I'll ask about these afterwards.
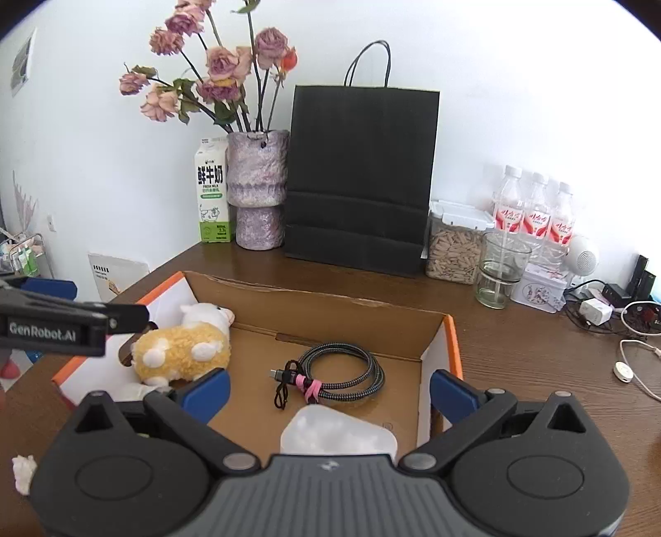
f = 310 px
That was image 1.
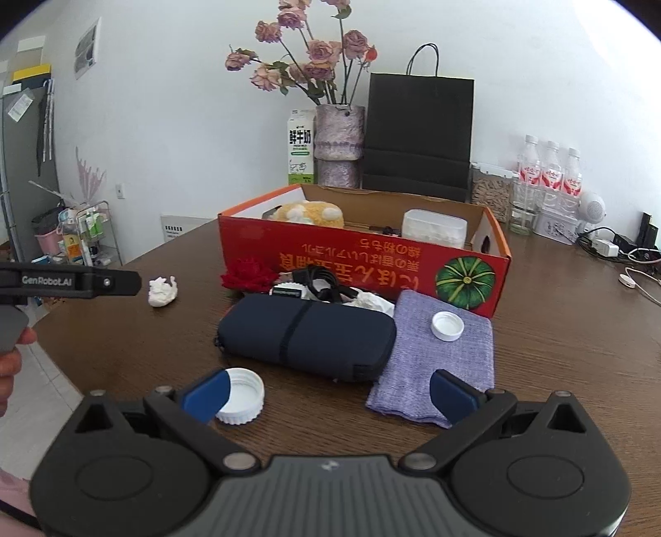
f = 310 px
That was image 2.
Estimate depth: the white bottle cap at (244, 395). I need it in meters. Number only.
0.196
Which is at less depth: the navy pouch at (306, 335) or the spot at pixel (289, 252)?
navy pouch at (306, 335)
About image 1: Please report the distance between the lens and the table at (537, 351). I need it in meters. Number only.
0.359
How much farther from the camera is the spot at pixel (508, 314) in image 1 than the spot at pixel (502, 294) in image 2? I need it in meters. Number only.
0.107
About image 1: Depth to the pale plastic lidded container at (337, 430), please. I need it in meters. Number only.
0.168
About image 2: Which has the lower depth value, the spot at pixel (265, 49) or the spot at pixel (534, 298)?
spot at pixel (534, 298)
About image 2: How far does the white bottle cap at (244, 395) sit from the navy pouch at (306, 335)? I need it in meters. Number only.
0.062
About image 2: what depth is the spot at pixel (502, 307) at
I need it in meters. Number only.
0.310
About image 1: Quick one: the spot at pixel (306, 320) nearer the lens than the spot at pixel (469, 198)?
Yep
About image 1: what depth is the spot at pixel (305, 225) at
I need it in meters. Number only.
0.547
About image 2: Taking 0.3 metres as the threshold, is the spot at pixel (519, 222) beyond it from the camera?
Yep
